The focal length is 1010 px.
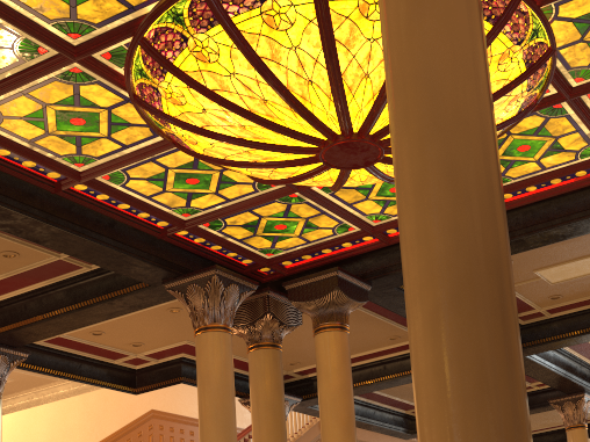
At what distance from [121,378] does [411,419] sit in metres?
6.17

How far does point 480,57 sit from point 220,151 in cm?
439

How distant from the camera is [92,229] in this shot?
30.3 ft

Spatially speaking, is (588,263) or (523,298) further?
(523,298)

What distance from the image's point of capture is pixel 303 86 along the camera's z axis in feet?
22.0

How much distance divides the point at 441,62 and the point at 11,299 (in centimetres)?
873

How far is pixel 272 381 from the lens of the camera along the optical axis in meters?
10.4

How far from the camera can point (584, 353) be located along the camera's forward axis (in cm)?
1483

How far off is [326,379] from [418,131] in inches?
273

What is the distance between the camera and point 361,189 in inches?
362

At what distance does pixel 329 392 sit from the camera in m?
9.88

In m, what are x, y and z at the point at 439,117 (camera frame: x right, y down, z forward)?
(0.45, -0.32, 3.24)

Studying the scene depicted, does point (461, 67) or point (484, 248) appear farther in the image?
point (461, 67)

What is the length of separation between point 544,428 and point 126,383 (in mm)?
9788

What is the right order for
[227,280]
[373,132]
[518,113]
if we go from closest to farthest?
[373,132]
[518,113]
[227,280]

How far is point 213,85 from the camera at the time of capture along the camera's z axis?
687 centimetres

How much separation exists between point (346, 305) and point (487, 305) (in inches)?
287

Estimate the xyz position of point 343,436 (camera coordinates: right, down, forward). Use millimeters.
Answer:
(469, 2078, 9691)

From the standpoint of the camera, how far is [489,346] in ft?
9.64

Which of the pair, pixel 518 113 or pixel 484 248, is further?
pixel 518 113

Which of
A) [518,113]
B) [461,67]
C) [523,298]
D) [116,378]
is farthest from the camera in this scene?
[116,378]

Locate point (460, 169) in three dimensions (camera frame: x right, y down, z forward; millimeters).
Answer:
(508, -160, 3165)

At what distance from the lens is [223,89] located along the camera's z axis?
6.87 metres
